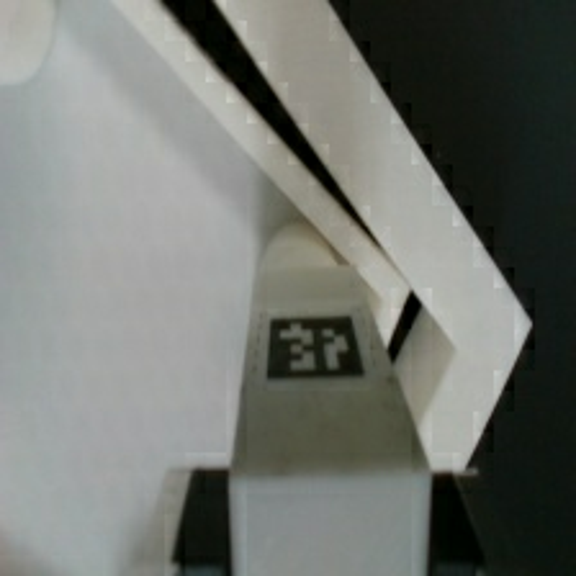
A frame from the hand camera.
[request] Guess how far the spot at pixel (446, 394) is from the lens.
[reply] Somewhere near 142 millimetres.
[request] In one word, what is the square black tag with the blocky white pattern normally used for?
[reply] Tracking
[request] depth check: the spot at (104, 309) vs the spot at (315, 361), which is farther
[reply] Farther: the spot at (104, 309)
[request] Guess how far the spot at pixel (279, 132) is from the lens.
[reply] It's roughly 148 millimetres from the lens.
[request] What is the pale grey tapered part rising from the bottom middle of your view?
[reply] It is a finger of your own gripper.
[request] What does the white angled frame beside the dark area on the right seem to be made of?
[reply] It seems to be made of white plastic.
